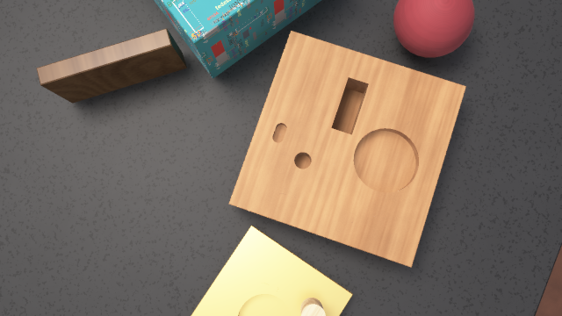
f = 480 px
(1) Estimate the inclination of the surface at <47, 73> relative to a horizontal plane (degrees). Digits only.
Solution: 0
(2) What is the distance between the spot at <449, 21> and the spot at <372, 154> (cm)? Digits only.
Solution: 12.3
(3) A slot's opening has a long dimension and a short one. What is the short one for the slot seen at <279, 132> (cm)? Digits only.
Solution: 0.9
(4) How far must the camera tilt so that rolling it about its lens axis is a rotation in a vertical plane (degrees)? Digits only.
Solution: 82
